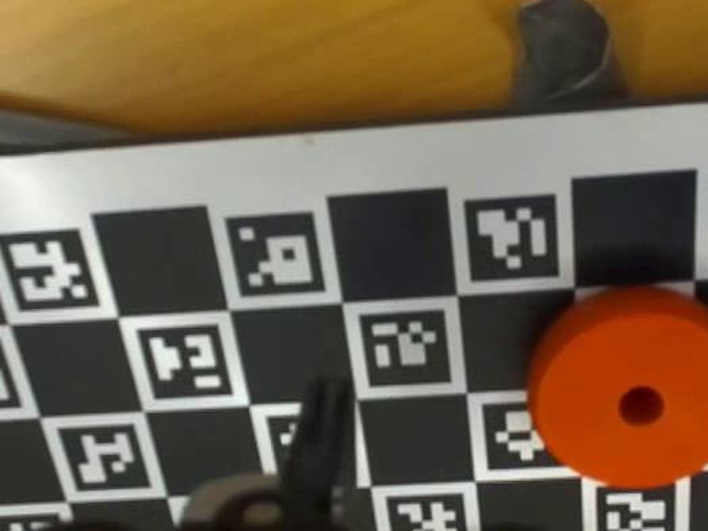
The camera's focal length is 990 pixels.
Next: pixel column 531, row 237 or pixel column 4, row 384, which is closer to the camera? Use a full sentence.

Measured from the camera, the closer of pixel column 531, row 237 and pixel column 4, row 384 is pixel column 531, row 237.

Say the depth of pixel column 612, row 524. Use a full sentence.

In camera coordinates, pixel column 612, row 524 has a depth of 18.7 centimeters.

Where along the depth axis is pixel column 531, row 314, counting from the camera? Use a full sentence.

The estimated depth of pixel column 531, row 314 from the camera is 16.9 centimeters.

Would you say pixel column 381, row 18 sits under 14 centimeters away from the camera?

no

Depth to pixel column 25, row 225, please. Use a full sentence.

The scene depth at pixel column 25, row 225 is 17.3 centimeters.

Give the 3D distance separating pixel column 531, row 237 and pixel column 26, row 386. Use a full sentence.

Going straight from pixel column 531, row 237 to pixel column 26, row 386 covers 9.6 centimeters.

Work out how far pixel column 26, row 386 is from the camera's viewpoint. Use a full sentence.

In camera coordinates, pixel column 26, row 386 has a depth of 18.8 centimeters.

